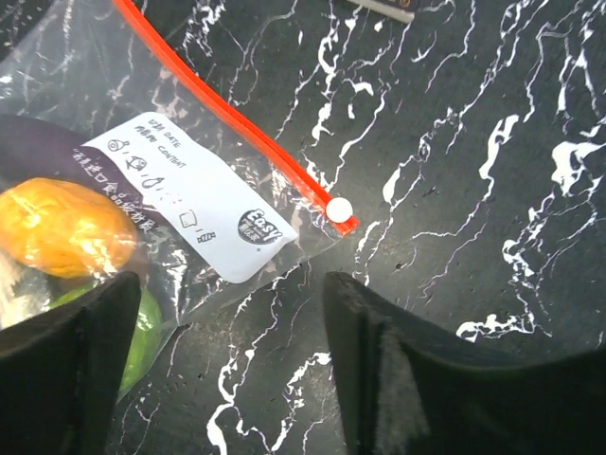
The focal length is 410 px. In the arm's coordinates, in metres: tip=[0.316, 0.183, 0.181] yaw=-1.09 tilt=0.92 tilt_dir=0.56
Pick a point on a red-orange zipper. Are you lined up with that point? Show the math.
Red-orange zipper: pixel (148, 32)
Going straight down, the gripper lands at: (252, 266)
Error right in the picture ≈ -0.083 m
Error up in the picture ≈ 0.174 m
Picture right, in the arm's axes = (cos(yaw), sin(yaw)) = (cos(-1.09), sin(-1.09)) = (0.462, -0.887)
Picture up, in the arm's axes = (-sin(yaw), cos(yaw)) = (0.887, 0.462)
Move = error right · picture right + error up · picture up = -0.083 · (0.462, -0.887) + 0.174 · (0.887, 0.462) = (0.116, 0.154) m
Goal = tip + move = (0.316, 0.183) + (0.116, 0.154) = (0.432, 0.337) m
Length of the move = √(0.116² + 0.154²) = 0.193 m
Lined up (within 0.02 m)? 0.193 ≥ 0.02, so no
